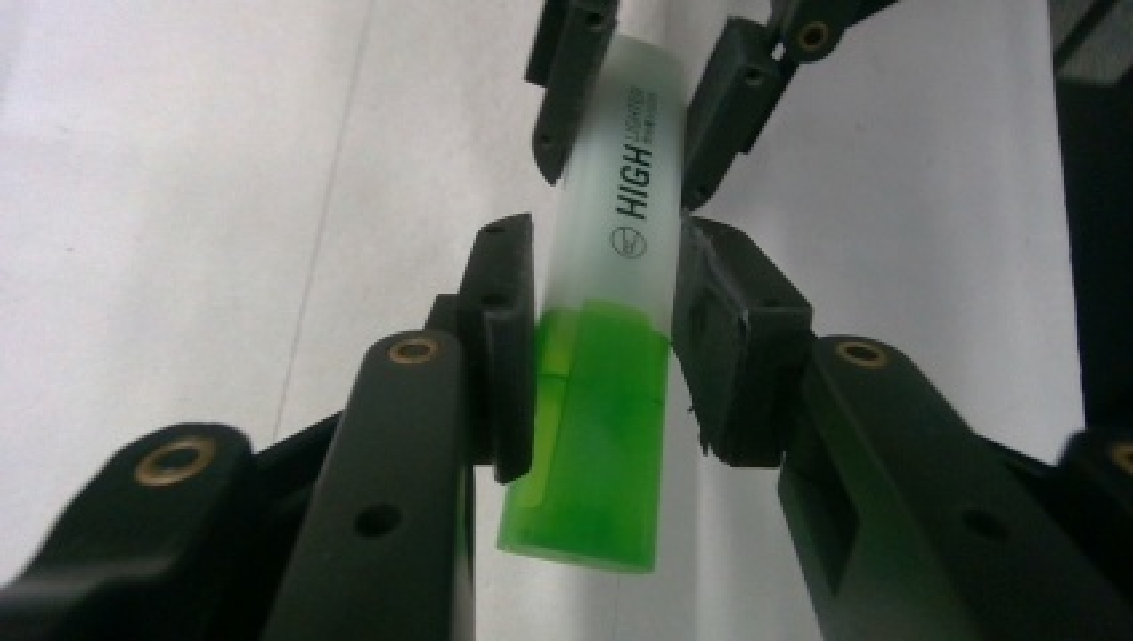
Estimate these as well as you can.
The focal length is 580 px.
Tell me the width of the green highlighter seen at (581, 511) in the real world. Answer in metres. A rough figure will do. 0.02 m
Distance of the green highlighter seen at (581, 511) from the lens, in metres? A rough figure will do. 0.09 m
